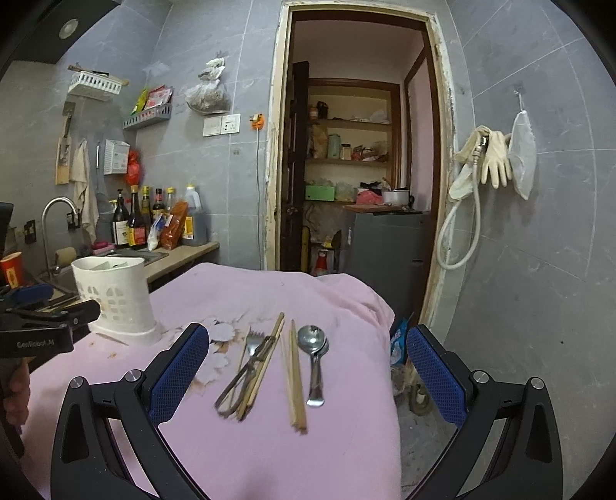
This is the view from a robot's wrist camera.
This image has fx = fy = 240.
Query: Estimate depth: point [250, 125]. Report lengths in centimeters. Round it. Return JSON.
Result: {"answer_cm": 83}
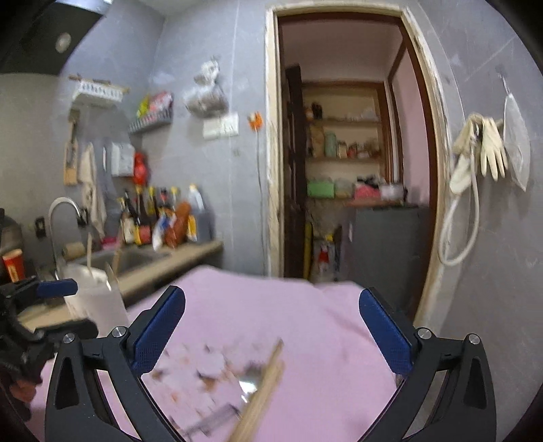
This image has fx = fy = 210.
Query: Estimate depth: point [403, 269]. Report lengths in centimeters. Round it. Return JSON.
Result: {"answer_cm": 103}
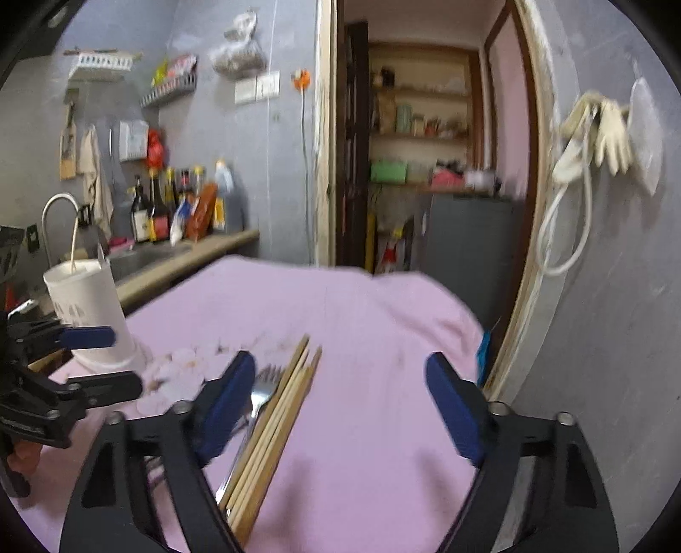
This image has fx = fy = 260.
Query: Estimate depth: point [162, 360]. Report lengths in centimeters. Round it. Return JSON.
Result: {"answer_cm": 25}
